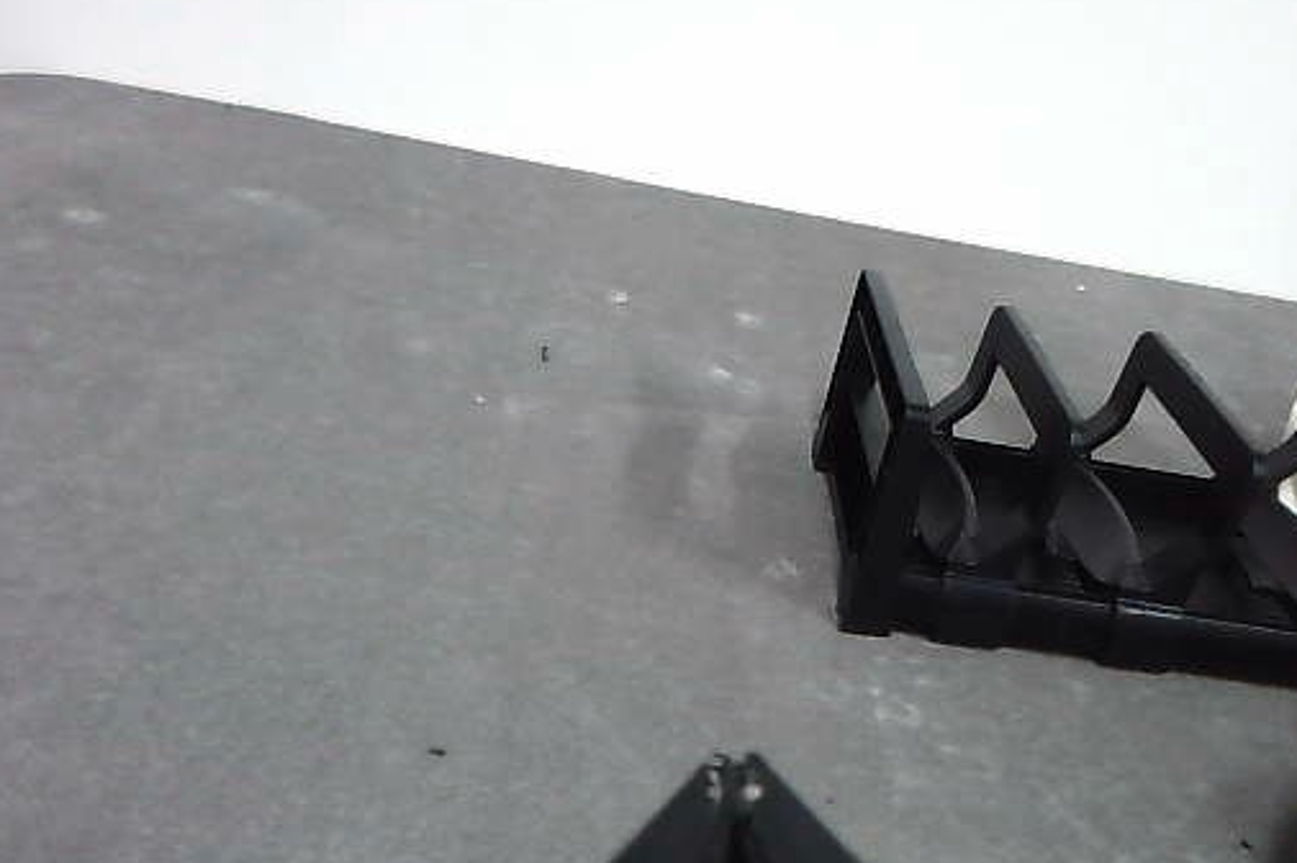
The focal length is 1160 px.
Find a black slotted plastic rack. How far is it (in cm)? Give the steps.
Location: (1049, 545)
Edges: (1162, 669), (1201, 382)
Apparent span = √((1201 − 1162)² + (669 − 382)²) = 290 px
Real span ≈ 10.0 cm
Distance from the camera = focal length × real span ÷ apparent span = 1160 × 10.0 ÷ 290 = 40.0 cm
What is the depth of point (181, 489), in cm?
35.9
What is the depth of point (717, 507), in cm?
41.4
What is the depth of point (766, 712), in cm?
32.8
